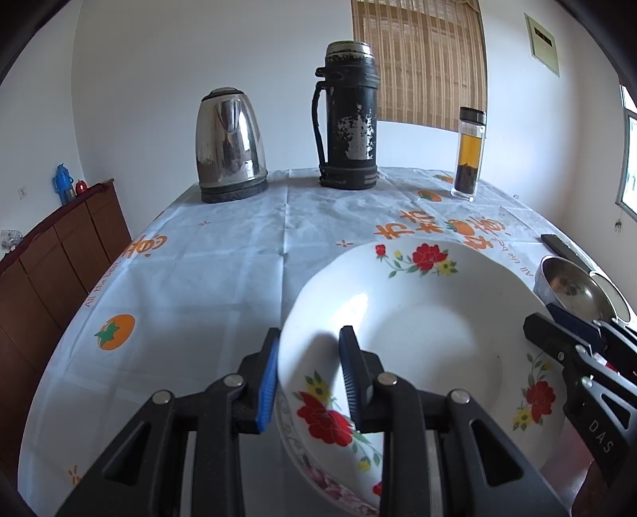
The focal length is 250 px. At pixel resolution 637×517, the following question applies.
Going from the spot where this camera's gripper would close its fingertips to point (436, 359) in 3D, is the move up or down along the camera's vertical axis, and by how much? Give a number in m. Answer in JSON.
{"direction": "down", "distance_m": 0.022}

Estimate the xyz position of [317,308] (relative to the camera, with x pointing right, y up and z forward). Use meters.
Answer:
(0.004, -0.020, 0.132)

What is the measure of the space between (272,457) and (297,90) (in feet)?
6.000

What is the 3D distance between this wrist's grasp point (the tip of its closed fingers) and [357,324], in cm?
3.5

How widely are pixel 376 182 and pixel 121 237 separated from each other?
7.626ft

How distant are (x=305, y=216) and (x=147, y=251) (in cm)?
26.5

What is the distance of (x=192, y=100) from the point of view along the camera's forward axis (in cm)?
129.8

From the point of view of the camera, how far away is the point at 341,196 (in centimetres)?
45.6

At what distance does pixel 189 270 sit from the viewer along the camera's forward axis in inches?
10.90

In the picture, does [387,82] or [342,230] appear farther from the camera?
[387,82]

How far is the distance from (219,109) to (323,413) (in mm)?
502

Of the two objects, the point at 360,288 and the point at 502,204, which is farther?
the point at 502,204

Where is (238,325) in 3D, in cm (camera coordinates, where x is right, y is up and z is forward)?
(-6.4, -4.8, 20.6)

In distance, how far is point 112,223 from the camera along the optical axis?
1635 mm

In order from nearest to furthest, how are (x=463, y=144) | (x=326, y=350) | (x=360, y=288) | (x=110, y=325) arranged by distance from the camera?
(x=326, y=350), (x=360, y=288), (x=110, y=325), (x=463, y=144)

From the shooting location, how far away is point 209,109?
37.3 centimetres

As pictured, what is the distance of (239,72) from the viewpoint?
47.90 inches

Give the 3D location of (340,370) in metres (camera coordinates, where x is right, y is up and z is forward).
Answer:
(0.016, -0.054, 0.125)

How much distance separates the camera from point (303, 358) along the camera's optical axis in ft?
0.362

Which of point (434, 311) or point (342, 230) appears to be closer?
point (434, 311)

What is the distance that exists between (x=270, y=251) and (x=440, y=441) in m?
0.274

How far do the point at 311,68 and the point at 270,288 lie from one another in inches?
67.73

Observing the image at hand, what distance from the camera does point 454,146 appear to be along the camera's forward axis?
1.555m

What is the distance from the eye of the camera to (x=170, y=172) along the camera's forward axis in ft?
5.354

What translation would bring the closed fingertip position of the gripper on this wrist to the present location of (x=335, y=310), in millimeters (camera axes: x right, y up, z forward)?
(14, 12, 10)

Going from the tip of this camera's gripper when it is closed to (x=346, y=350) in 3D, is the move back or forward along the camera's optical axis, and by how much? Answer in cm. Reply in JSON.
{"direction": "back", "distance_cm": 3.2}

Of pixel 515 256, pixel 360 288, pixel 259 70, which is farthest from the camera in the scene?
pixel 259 70
